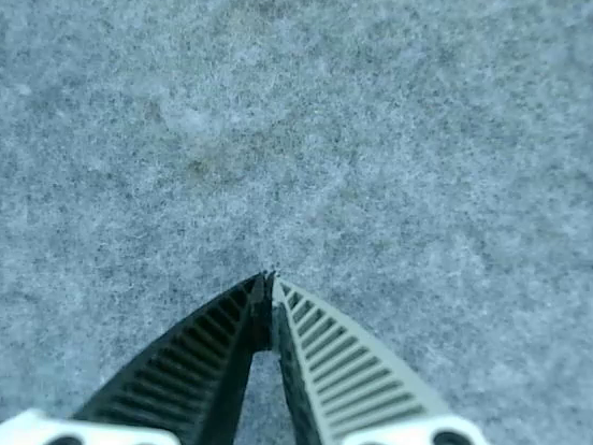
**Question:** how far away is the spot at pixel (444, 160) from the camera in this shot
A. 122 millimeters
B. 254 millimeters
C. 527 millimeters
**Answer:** A

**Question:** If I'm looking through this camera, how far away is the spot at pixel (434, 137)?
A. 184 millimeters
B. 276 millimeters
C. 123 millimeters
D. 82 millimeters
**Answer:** C

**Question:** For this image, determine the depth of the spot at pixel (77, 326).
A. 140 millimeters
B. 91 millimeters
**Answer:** A

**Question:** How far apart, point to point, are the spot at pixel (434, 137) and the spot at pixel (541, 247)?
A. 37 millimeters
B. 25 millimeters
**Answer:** A

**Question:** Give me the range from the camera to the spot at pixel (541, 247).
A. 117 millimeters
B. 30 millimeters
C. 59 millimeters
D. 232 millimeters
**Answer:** A

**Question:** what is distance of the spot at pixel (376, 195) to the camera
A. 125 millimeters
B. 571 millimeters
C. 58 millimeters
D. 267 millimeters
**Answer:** A

